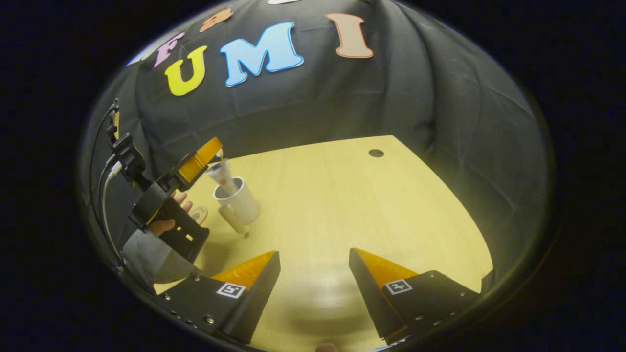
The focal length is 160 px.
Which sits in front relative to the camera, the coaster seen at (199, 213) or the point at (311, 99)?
coaster seen at (199, 213)
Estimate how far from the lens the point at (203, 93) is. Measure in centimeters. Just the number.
47.8
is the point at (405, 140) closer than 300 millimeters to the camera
No.
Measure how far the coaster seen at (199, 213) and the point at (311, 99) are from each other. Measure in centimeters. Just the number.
60.1
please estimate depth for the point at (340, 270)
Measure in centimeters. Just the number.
22.6
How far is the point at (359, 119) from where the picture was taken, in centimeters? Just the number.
59.3
